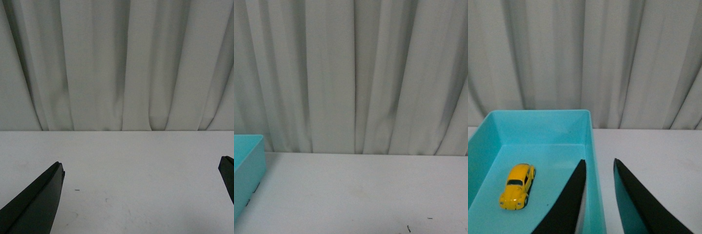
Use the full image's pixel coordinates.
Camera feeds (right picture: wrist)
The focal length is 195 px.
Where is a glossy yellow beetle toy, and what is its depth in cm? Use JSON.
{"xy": [518, 186], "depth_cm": 36.2}
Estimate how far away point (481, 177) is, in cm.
41.1
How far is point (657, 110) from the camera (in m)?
0.55
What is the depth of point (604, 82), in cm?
50.8
